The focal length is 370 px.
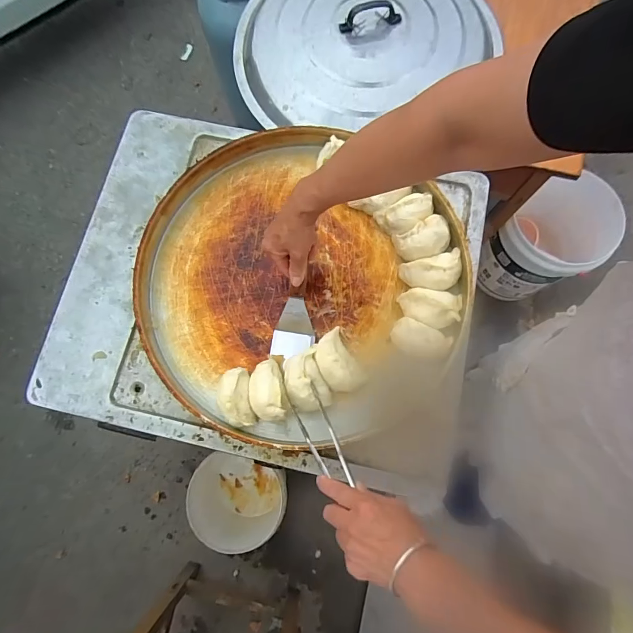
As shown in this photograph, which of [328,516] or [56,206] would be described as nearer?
[328,516]

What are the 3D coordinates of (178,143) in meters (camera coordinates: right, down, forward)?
(-0.285, -0.360, 0.777)

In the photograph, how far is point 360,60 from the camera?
75.0 centimetres

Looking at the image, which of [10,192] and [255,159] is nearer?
[255,159]

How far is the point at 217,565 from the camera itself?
1.223 meters

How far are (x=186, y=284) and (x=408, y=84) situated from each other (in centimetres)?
58.0

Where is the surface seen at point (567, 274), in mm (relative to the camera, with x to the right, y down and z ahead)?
(682, -113, 1017)

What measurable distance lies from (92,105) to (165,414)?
1.637 metres

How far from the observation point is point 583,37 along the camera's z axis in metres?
0.250

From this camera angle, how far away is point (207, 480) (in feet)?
4.203

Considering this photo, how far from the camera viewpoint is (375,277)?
0.668 m

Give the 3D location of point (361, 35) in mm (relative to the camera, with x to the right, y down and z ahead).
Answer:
(92, -582, 775)

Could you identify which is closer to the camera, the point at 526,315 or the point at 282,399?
the point at 282,399

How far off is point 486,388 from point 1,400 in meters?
1.581

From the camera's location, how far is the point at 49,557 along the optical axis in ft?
4.007

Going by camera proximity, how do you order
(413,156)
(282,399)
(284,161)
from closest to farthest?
(413,156) < (282,399) < (284,161)

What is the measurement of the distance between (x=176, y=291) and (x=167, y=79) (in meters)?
1.501

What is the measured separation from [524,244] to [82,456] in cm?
157.9

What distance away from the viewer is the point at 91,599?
1.168m

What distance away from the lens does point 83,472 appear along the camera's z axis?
4.251 feet

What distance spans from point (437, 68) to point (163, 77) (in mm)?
1441

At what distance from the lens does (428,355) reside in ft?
1.859

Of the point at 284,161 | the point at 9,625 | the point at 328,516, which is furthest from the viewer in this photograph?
the point at 9,625
